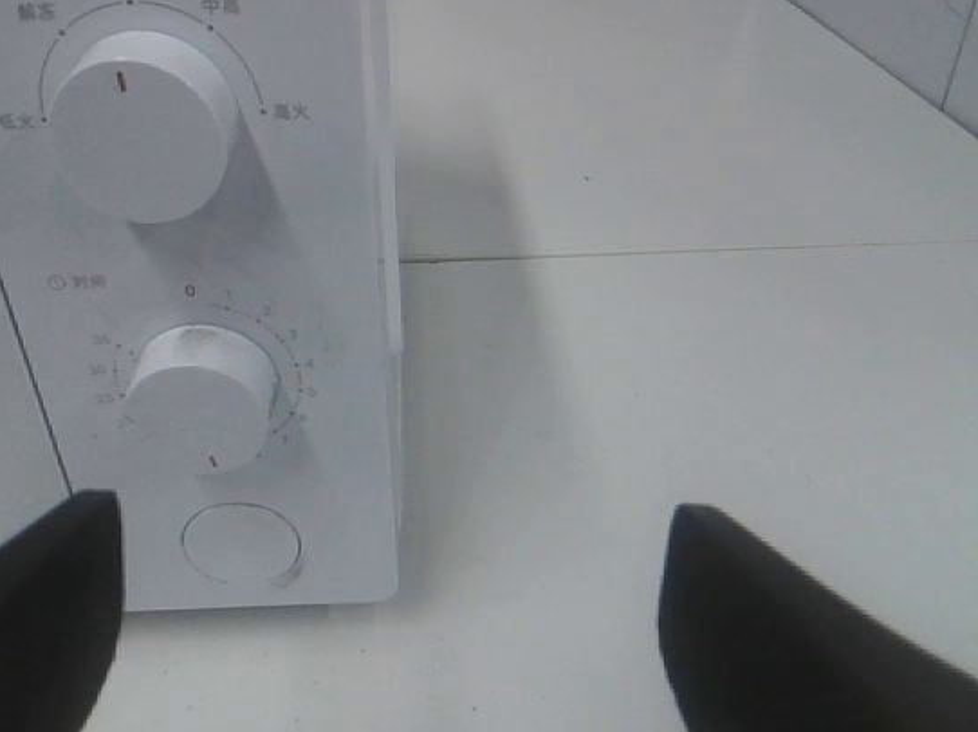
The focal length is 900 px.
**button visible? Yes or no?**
Yes.

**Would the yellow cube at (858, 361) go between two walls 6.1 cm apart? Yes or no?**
Not found.

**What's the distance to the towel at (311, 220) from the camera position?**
Not in this picture.

